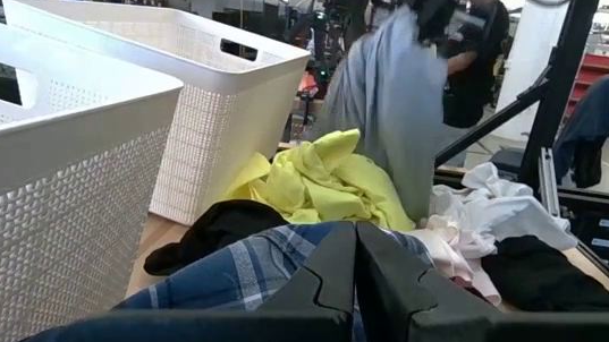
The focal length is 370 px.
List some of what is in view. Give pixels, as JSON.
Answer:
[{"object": "plaid garment", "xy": [242, 268]}]

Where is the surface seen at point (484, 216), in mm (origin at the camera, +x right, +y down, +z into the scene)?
(253, 64, 500)

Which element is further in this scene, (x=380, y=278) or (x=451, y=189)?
(x=451, y=189)

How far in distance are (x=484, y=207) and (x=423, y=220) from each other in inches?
3.55

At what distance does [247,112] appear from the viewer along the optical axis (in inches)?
18.79

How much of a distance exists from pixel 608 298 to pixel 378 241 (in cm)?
40.1

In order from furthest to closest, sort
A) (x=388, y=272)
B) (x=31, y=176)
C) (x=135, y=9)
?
(x=135, y=9) > (x=31, y=176) > (x=388, y=272)

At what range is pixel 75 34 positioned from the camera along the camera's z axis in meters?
0.413

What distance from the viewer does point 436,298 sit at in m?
0.061

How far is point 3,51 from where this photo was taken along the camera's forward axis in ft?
0.864

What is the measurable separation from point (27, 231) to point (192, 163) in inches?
11.82

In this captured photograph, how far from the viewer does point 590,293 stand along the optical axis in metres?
0.351

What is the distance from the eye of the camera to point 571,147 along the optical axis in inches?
85.56

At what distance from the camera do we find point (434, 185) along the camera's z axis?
2.390 ft

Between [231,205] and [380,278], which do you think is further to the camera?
[231,205]

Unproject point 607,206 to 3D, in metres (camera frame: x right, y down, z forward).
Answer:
(0.614, 0.072, 0.706)

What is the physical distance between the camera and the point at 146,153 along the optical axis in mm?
230

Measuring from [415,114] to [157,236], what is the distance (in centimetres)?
36.4
